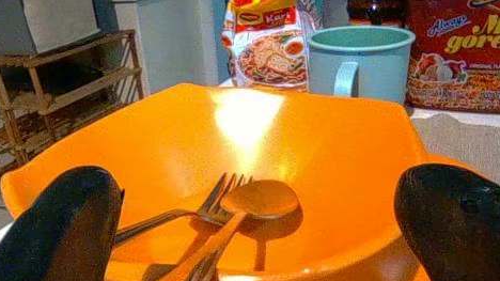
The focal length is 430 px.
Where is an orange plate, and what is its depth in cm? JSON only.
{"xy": [167, 166], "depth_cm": 26.5}
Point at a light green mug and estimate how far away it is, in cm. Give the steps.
Pixel: (354, 61)
Edges: (309, 55), (407, 66)
Size in the image = √((407 - 309)² + (66 - 55)²) = 99 px
Actual size ≈ 7.1 cm
Depth = focal length × actual size / size in the image = 430 × 7.1 / 99 = 30.8 cm
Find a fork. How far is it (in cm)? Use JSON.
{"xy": [209, 212], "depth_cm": 24.4}
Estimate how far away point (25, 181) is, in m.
0.198
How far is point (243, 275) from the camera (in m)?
0.130
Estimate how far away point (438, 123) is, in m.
0.352
